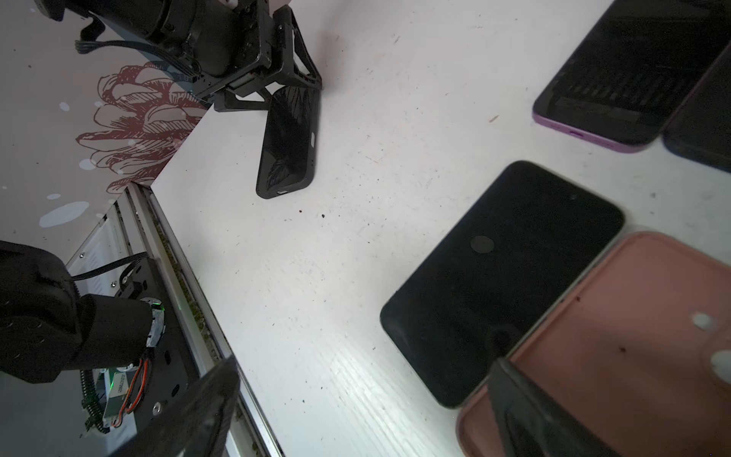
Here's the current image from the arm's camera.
Q: Is it more than 6.8 cm from the camera to the bare black phone at 502,277?
A: Yes.
Q: Is it more than 100 cm from the camera to the point at 136,92?
A: No.
Q: Is it more than 8 cm from the camera to the empty pink case at 632,336?
A: Yes.
Q: Is it more than 70 cm from the camera to the point at 342,66?
A: No.
